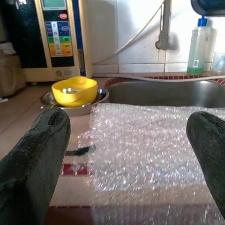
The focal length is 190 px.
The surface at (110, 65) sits 77.3 cm from the camera.
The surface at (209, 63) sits 76.6 cm from the camera.
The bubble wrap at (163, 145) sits 28.8 cm from the camera.
